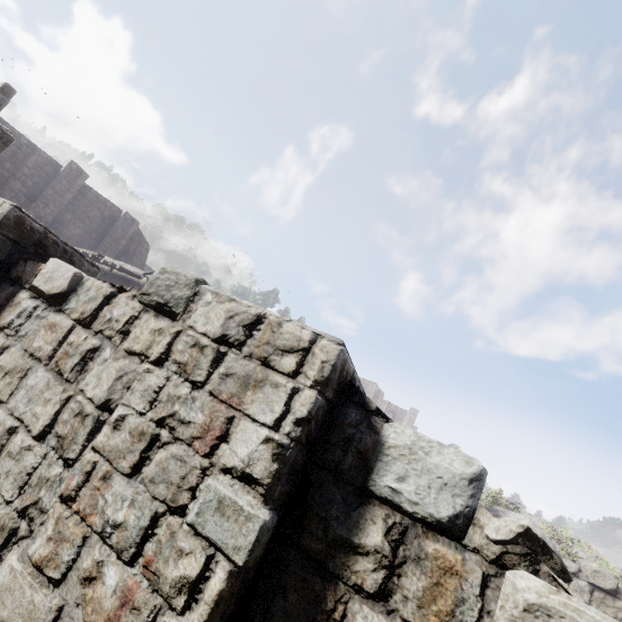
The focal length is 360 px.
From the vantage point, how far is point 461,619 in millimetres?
1743

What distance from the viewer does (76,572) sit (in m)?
1.98

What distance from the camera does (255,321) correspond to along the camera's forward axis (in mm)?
2492

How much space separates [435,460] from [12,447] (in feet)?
11.2

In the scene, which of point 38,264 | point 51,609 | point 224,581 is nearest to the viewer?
point 224,581

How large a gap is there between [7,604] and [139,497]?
0.90 meters

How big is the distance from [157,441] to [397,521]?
1.54 m

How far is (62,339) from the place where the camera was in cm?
350

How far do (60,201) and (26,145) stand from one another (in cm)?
327

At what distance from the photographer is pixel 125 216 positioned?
1060 inches

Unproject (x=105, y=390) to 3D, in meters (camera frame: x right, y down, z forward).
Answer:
(-1.74, 0.69, 3.06)

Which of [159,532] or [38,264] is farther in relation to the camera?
[38,264]

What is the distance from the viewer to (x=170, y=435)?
2.24 meters

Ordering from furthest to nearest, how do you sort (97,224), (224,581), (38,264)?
(97,224) → (38,264) → (224,581)

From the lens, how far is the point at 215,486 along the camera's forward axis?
199 cm

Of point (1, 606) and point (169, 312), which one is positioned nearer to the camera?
point (1, 606)

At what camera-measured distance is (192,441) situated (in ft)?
7.17

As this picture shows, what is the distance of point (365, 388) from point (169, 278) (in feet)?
223

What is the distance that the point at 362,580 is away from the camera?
1932 mm

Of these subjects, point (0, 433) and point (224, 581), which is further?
point (0, 433)

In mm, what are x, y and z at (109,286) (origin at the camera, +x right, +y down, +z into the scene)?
(-2014, -225, 3676)

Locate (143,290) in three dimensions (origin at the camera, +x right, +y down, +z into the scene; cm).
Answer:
(-157, -18, 344)

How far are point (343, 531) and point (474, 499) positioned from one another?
2.57ft
